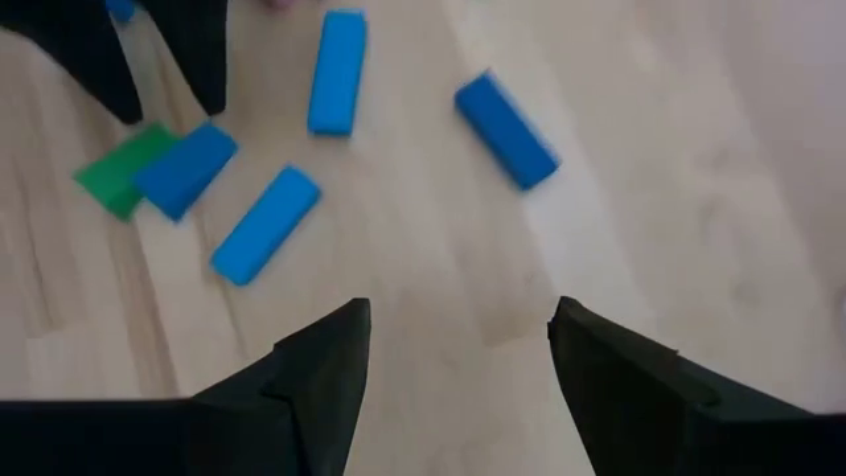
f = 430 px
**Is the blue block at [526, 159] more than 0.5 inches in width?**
yes

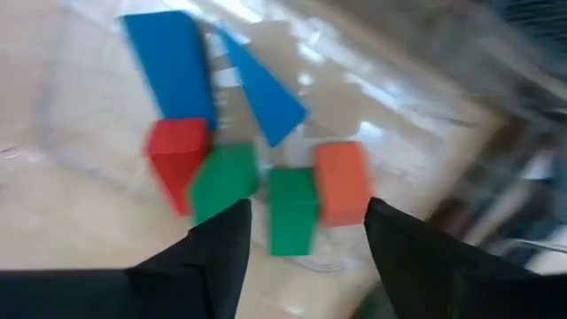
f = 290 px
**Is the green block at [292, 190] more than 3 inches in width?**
no

